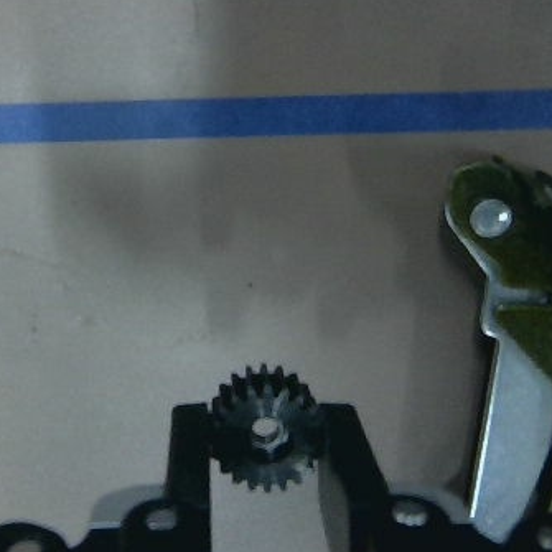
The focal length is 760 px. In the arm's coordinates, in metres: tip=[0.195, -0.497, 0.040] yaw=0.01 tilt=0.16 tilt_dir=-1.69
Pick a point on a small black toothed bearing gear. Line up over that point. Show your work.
Small black toothed bearing gear: pixel (267, 412)
Spot straight below the gripper: (262, 450)
Error right in the image ≈ 0.001 m
Error up in the image ≈ 0.010 m
Image right, in the arm's axes = (cos(yaw), sin(yaw)) = (cos(0.01), sin(0.01)) = (1.000, 0.010)
Image up, in the arm's axes = (-sin(yaw), cos(yaw)) = (-0.010, 1.000)
Move = error right * image right + error up * image up = 0.001 * (1.000, 0.010) + 0.010 * (-0.010, 1.000) = (0.001, 0.010) m
Goal = tip + move = (0.195, -0.497) + (0.001, 0.010) = (0.196, -0.487) m
Distance to move = sqrt(0.001^2 + 0.010^2) = 0.010 m
Already lined up (within 0.02 m)? 0.010 < 0.02, so yes
